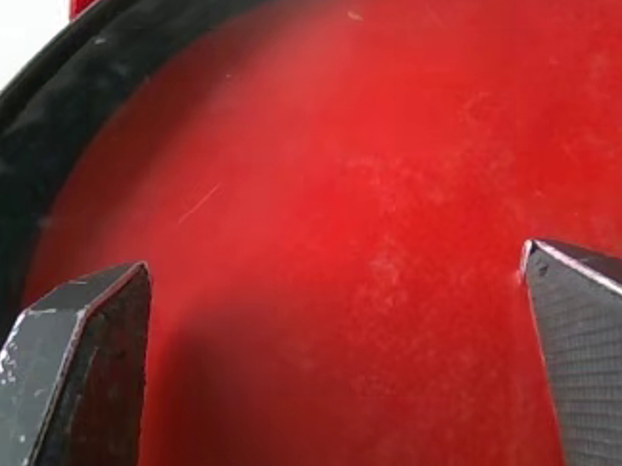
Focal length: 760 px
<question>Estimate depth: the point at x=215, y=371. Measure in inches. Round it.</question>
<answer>Roughly 4 in.</answer>
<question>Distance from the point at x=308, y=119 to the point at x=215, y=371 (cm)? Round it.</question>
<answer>I get 5 cm.</answer>
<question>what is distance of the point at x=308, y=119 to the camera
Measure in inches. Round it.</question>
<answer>It's roughly 5 in from the lens.</answer>
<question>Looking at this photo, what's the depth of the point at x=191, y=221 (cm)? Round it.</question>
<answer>It's roughly 12 cm from the lens.</answer>
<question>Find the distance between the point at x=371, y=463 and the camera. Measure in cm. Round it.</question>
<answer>Maybe 10 cm.</answer>
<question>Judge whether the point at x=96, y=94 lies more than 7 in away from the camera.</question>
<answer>No</answer>
